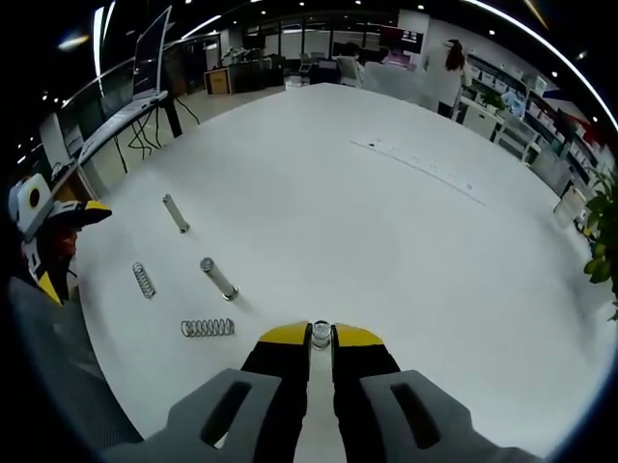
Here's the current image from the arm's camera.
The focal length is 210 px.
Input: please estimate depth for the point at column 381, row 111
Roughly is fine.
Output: Its depth is about 0.56 metres.
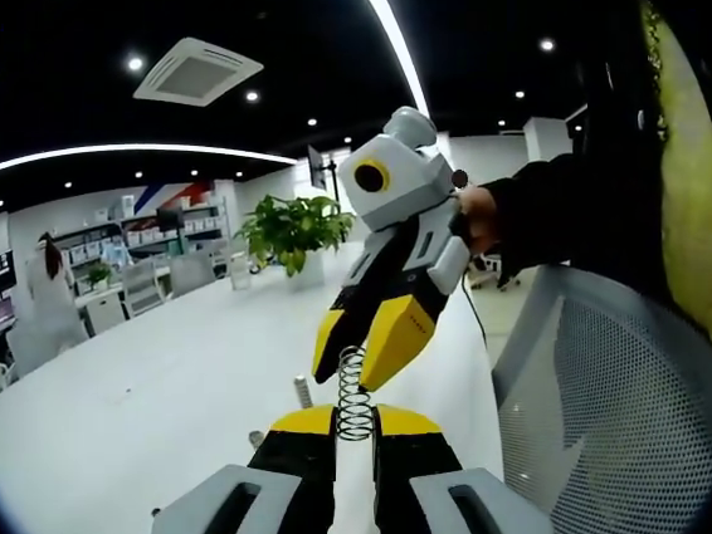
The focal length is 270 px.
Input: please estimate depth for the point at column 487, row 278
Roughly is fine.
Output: Its depth is about 3.20 metres.
